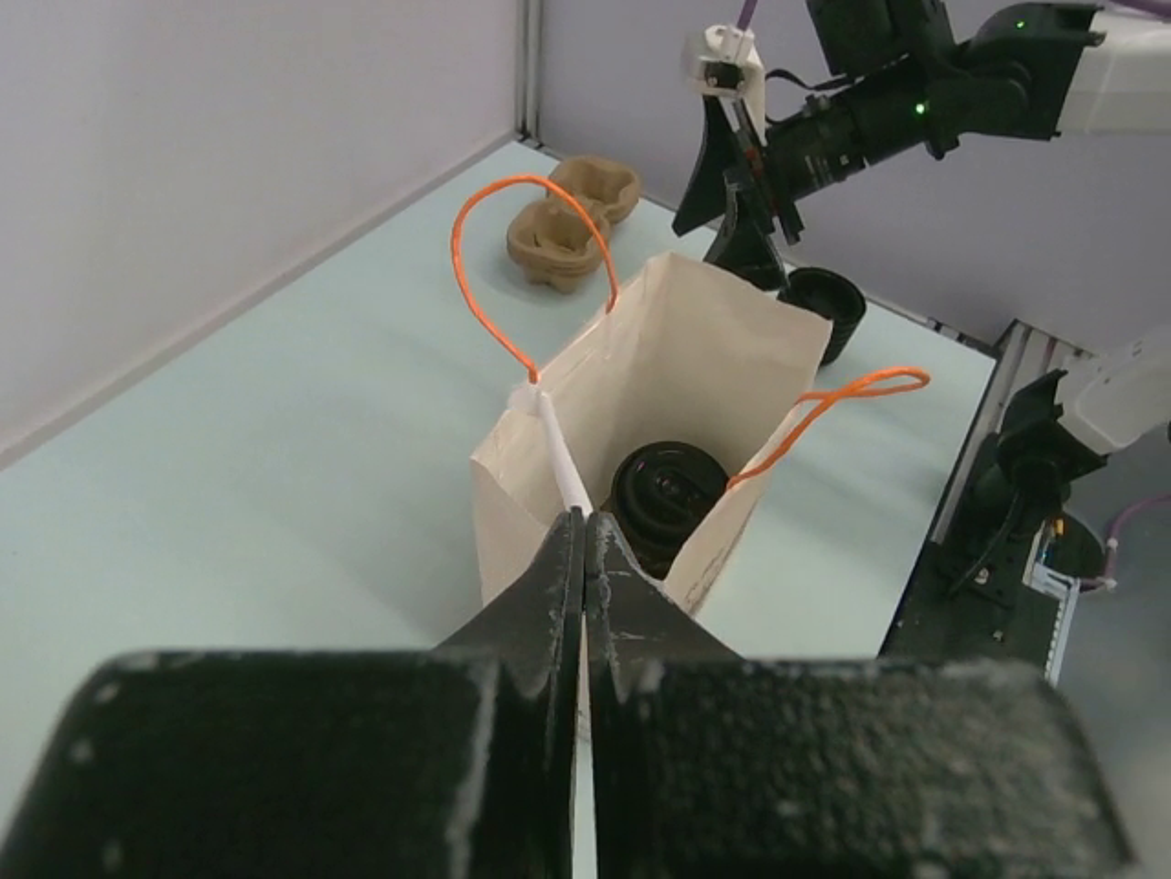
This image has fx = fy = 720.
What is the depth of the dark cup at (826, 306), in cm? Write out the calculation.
Real size ≈ 8.8 cm
Opposite edges: (800, 268), (848, 337)
Apparent size = √((848 − 800)² + (337 − 268)²) = 84 px
Depth = focal length × real size / apparent size = 720 × 8.8 / 84 = 75.4 cm
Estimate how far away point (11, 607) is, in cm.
53.5
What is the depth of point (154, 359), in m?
0.70
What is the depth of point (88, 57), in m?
0.54
